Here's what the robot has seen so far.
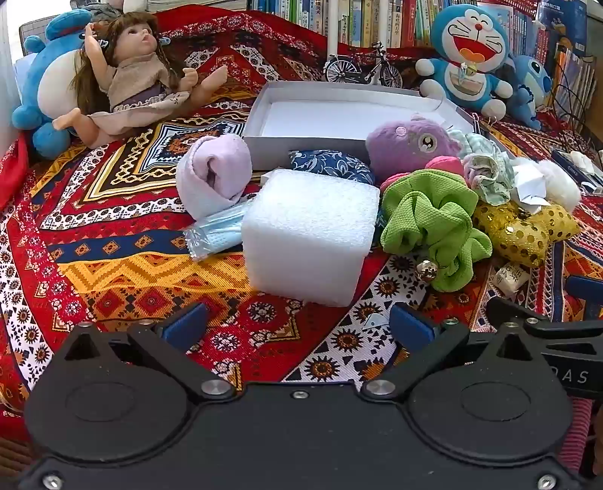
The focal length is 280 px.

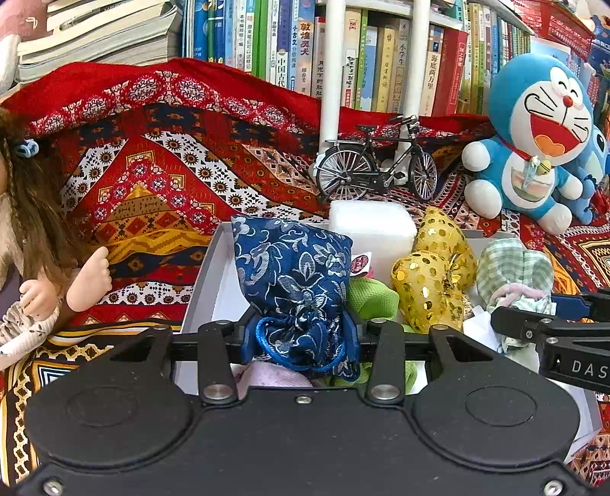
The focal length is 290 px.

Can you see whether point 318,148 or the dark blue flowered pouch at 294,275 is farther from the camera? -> Point 318,148.
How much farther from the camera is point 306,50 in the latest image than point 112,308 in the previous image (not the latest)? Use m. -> 0.125 m.
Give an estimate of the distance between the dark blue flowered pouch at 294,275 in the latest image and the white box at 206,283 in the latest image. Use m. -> 0.097 m.
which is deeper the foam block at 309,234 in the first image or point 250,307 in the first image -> Point 250,307 in the first image.
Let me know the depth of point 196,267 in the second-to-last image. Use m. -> 0.173 m.
